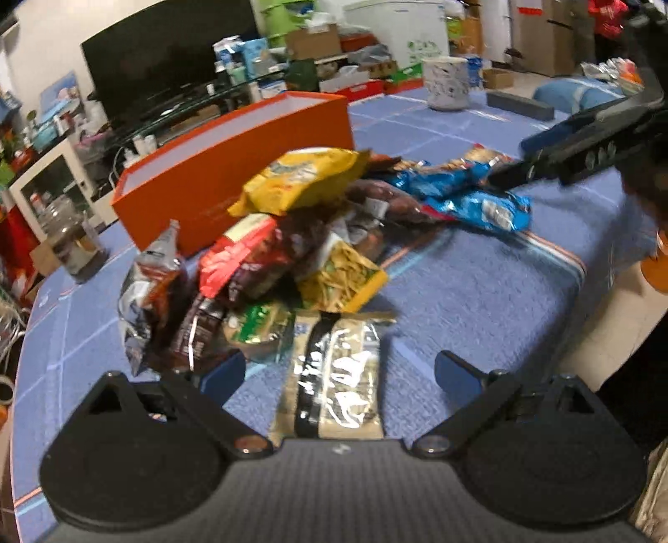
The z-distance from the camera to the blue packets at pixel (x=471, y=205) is 247 mm.
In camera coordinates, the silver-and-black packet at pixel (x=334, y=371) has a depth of 170 mm.
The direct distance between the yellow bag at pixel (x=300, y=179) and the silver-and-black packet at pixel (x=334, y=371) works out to 127 mm.
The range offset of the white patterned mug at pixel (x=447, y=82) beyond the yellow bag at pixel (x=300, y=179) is 271 mm.
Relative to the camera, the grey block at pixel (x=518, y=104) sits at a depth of 479 mm.
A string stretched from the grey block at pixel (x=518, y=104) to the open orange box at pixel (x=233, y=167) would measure 548 mm.
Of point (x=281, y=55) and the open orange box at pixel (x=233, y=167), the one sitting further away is point (x=281, y=55).
